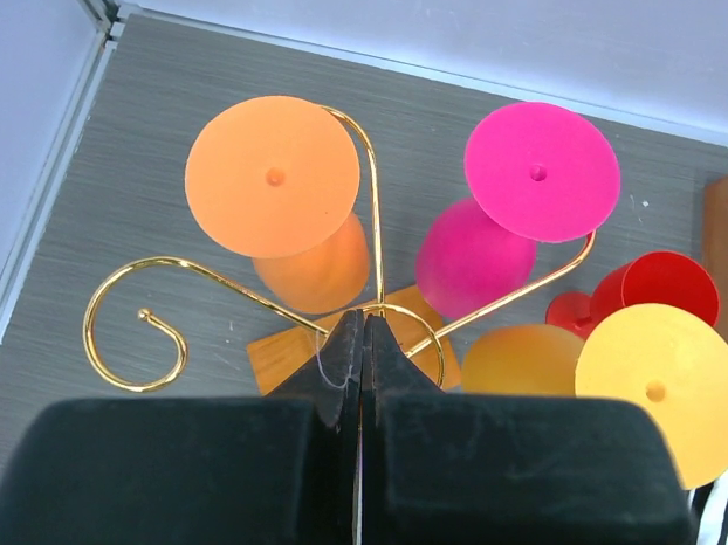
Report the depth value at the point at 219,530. 2.9 centimeters
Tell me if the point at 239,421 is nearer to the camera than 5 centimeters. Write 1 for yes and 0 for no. 1
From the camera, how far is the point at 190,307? 52.5 centimeters
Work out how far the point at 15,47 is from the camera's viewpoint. 51.0 centimeters
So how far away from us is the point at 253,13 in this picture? 58.7 centimeters
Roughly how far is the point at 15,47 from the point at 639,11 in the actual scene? 67.8 centimeters
